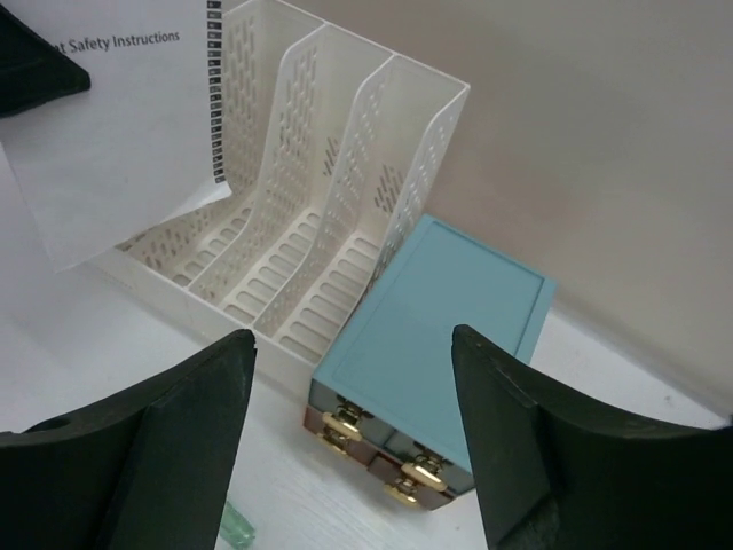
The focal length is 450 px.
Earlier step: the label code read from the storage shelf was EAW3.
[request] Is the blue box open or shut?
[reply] The blue box is shut.
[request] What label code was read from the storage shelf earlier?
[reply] It was EAW3.
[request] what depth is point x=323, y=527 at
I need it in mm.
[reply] 441
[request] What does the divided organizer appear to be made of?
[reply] It appears to be made of plastic.
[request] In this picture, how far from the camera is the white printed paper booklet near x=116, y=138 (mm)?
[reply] 352
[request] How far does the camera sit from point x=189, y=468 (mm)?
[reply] 96
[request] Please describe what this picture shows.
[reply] Dark gripper fingers reach over a white surface with a blue box with brass-coloured clasps, a white slotted rack, and a printed safety instructions booklet at the upper left.
